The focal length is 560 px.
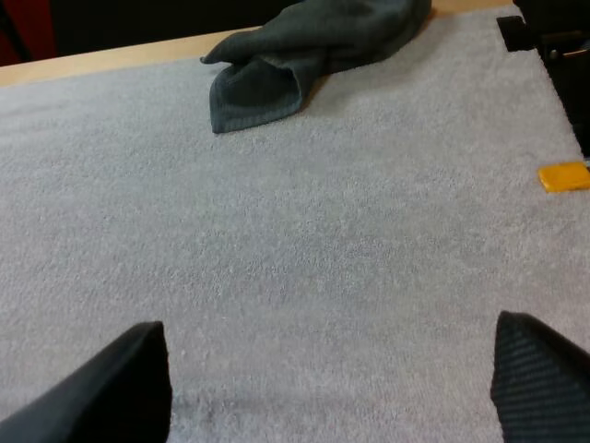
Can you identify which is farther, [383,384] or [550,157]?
[550,157]

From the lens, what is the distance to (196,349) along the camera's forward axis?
1.251 feet

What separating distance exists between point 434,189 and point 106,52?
1.748 feet

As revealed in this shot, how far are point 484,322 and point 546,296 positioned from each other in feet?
0.14

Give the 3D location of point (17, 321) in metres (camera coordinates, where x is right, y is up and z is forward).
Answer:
(-0.222, -0.071, 0.441)

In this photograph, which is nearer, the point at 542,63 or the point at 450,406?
the point at 450,406

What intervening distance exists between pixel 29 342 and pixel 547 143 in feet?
1.40

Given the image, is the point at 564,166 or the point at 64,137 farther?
the point at 64,137

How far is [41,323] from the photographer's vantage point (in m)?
0.43

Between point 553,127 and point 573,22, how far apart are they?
7.45 inches

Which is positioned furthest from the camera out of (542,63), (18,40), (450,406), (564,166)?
(18,40)

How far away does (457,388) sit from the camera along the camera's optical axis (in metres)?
0.32

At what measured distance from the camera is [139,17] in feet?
3.44

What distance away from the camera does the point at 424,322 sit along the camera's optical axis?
35.6cm

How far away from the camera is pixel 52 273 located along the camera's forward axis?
473 mm

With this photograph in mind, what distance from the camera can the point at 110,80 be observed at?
708 mm

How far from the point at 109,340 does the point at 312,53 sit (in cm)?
34.2

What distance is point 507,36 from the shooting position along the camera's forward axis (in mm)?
577

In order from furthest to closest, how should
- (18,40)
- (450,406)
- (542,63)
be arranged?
(18,40) → (542,63) → (450,406)

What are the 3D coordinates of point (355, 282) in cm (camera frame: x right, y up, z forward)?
(3.7, -3.7, 39.1)

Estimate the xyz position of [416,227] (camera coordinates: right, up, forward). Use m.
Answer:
(0.085, 0.002, 0.415)

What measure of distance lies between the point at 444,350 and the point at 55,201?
39.8 centimetres

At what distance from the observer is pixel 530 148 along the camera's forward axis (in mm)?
450
